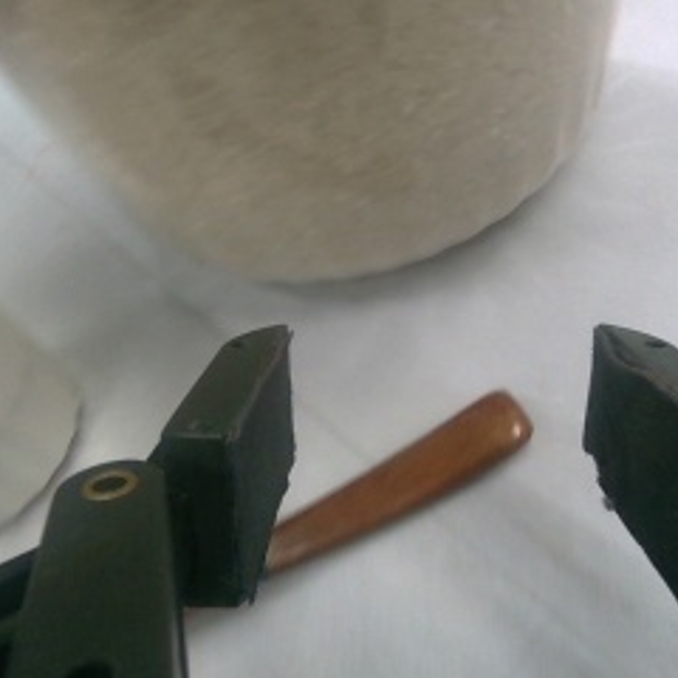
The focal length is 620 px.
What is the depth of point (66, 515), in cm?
6.4
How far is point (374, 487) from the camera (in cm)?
14.8
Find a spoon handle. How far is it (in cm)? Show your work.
Position in the image: (411, 476)
Edges: (268, 567), (523, 409)
Size in the image = sqrt((523 - 268)^2 + (567 - 409)^2) = 300 px
Real size: about 7.2 cm
Depth = focal length * real size / size in the image = 620 * 7.2 / 300 = 14.9 cm
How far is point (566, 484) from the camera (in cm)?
14.3
